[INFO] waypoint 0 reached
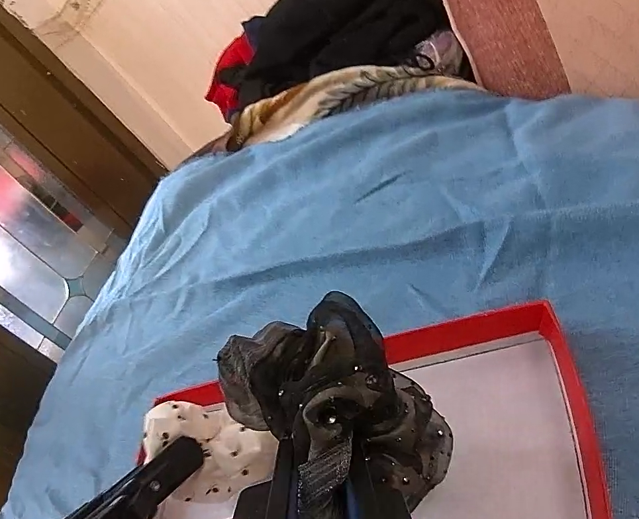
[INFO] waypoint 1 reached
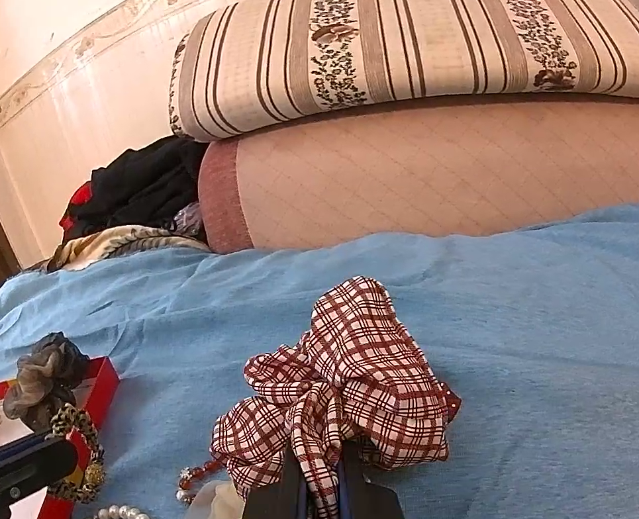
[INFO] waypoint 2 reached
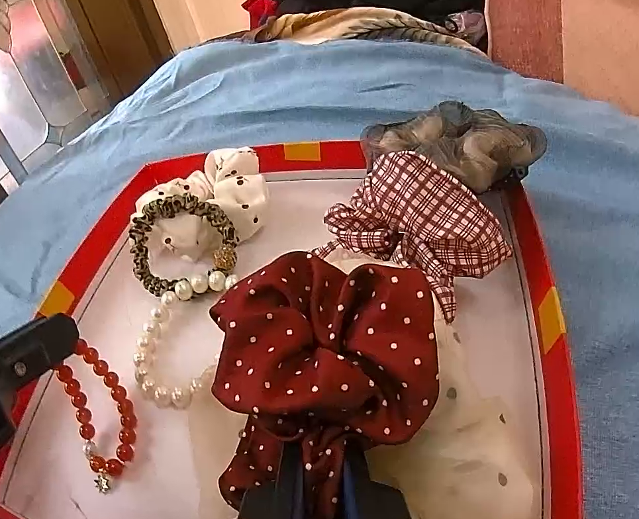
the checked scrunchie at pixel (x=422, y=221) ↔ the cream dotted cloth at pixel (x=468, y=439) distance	0.09 meters
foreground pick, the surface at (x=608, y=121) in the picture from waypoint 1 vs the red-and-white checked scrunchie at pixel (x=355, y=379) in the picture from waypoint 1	The red-and-white checked scrunchie at pixel (x=355, y=379) in the picture from waypoint 1
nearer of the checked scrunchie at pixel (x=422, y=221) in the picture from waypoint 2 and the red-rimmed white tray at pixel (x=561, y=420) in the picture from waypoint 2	The red-rimmed white tray
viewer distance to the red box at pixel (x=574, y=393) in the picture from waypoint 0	0.14 meters
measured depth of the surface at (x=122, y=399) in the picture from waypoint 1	0.32 meters
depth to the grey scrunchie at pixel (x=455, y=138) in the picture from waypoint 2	0.18 meters
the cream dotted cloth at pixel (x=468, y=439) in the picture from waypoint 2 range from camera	0.10 meters
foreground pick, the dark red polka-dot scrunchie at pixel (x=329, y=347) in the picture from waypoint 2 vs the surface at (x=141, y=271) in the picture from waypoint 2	The dark red polka-dot scrunchie at pixel (x=329, y=347) in the picture from waypoint 2
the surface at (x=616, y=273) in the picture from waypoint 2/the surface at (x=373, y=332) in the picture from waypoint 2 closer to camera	The surface at (x=373, y=332) in the picture from waypoint 2
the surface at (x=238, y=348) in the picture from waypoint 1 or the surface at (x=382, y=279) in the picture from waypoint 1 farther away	The surface at (x=382, y=279) in the picture from waypoint 1
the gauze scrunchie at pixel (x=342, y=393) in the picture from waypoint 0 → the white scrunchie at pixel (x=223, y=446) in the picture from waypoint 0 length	0.11 meters
